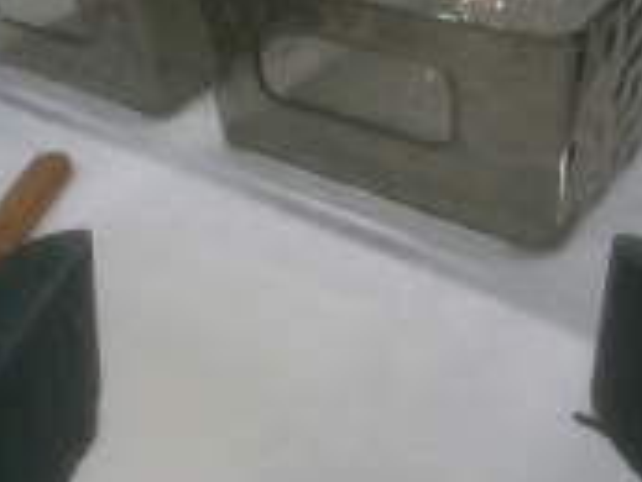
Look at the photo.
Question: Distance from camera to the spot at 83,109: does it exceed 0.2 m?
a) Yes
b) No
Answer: a)

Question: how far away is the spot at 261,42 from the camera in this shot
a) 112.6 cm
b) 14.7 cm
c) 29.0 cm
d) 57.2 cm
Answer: c)

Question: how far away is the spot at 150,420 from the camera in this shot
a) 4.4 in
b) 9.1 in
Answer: b)

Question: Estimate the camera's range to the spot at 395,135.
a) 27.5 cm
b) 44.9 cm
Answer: a)

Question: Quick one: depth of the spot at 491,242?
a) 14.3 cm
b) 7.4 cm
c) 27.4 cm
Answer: c)

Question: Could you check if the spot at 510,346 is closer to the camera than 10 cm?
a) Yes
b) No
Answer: b)

